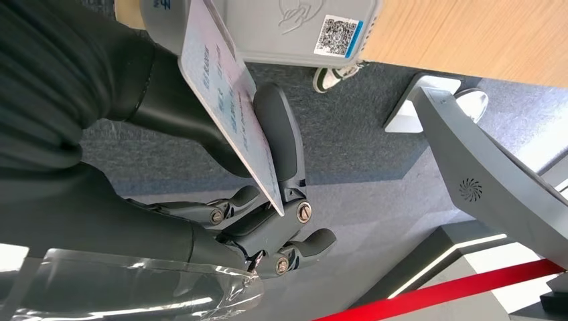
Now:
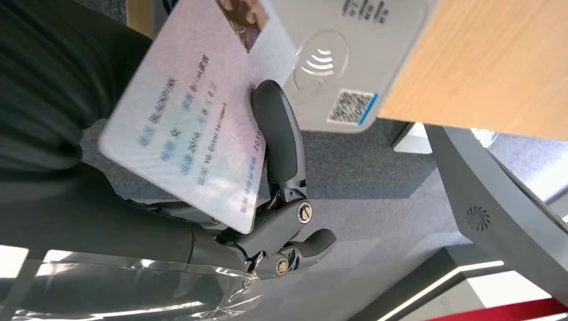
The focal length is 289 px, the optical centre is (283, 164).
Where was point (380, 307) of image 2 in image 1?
[381, 291]
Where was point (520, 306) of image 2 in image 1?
[515, 270]
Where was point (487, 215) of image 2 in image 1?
[479, 185]
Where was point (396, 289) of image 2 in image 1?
[396, 271]
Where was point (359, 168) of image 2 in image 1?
[352, 151]
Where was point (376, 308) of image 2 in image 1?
[377, 292]
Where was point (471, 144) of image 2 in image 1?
[461, 119]
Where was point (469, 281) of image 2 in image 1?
[466, 257]
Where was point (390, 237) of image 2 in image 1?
[386, 219]
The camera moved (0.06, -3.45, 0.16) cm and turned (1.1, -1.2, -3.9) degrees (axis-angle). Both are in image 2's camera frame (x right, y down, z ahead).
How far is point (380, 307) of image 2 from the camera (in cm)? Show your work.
Match in image 1: (381, 291)
Lens distortion: small
Without the rotation = (381, 291) rotated by (-1.1, 1.2, 3.9) degrees = (379, 305)
Disparity in y = 305 - 307 = -2 px, too small to triangulate
Depth ≈ 403.5 cm
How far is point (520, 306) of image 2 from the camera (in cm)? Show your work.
Match in image 1: (515, 270)
Lens distortion: small
Without the rotation = (515, 270) rotated by (-1.1, 1.2, 3.9) degrees = (519, 294)
Disparity in y = 294 - 306 = -12 px
Pixels from centre = 294 - 164 = 130 px
Depth = (focal length · move down - pixels from centre · move ahead) / disparity = (289 · (-3.45) - 130 · 0.16) / (-12) = (-997.05 - 20.8) / (-12) = -1017.85 / (-12) = 84.8 cm
